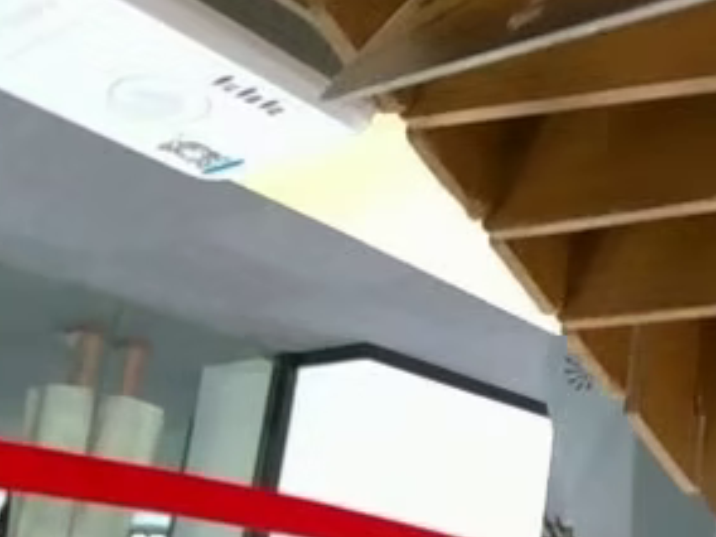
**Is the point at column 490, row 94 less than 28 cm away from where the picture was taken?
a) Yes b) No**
a

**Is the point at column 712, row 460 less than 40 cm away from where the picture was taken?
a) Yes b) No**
a

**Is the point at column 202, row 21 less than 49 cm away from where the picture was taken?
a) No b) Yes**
b

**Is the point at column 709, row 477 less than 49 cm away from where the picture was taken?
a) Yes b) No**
a

